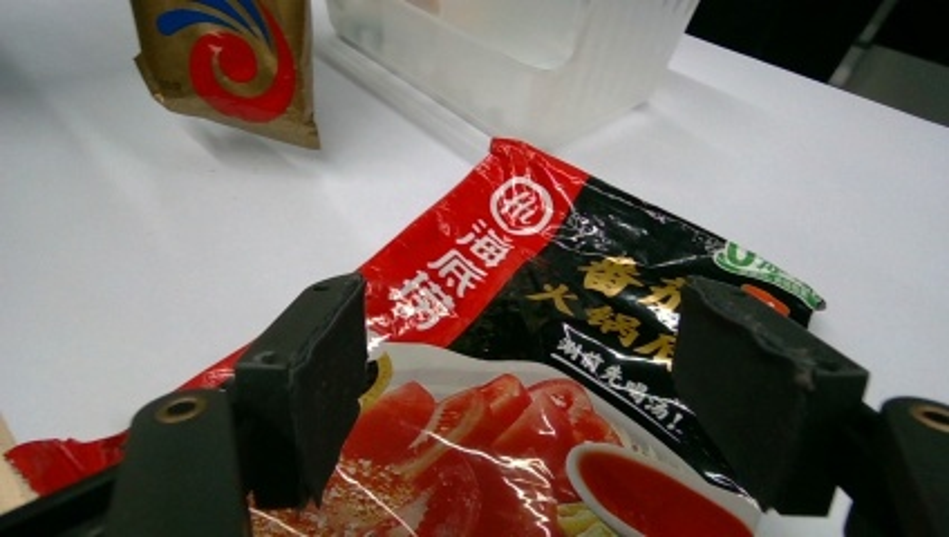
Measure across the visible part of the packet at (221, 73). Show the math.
Real size ≈ 7.7 cm
Edges: (142, 73), (309, 73)
Size in the image = 309 - 142 = 167 px
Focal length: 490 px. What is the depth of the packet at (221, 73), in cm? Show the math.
Depth = focal length * real size / size in the image = 490 * 7.7 / 167 = 22.6 cm
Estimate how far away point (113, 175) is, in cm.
23.4
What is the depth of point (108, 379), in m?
0.164
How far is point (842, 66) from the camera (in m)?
1.348
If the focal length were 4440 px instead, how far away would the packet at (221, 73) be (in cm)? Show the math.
Depth = focal length * real size / size in the image = 4440 * 7.7 / 167 = 204.7 cm
